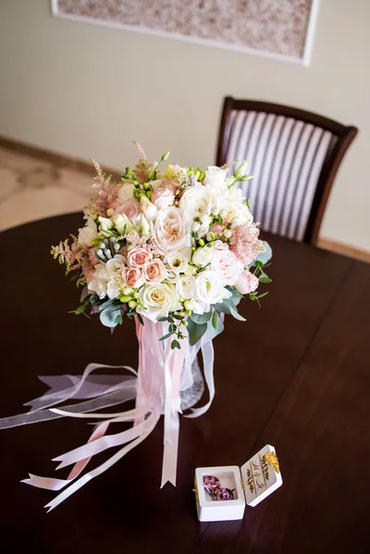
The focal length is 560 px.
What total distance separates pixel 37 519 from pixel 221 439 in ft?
1.34

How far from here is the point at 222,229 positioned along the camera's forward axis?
103 cm

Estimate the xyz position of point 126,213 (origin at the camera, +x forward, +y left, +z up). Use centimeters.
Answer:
(104, 11, 12)

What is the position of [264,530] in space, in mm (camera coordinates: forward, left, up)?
(1056, -150, -482)

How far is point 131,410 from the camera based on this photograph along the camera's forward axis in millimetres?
1262

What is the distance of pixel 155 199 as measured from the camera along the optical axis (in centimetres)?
102

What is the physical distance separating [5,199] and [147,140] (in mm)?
1009

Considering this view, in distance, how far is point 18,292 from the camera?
5.16 feet

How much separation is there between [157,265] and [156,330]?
21 cm

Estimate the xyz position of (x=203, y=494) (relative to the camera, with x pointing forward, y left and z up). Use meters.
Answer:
(1.04, -0.03, -0.41)

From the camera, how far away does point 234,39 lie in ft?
9.57

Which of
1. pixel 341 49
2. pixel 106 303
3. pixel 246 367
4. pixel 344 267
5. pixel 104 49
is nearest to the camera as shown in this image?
pixel 106 303

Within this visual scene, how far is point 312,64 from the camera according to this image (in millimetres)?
2797

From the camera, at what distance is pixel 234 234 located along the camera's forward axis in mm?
1035

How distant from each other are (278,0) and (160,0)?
0.69 meters

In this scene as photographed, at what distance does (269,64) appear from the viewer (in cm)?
291

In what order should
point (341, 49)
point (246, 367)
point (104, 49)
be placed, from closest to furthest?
point (246, 367), point (341, 49), point (104, 49)

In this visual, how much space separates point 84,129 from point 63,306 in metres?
2.54

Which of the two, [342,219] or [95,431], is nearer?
[95,431]

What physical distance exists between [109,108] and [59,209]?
731mm

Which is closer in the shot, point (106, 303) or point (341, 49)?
point (106, 303)

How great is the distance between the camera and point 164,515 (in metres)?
1.07

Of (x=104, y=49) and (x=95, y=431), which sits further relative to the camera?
(x=104, y=49)
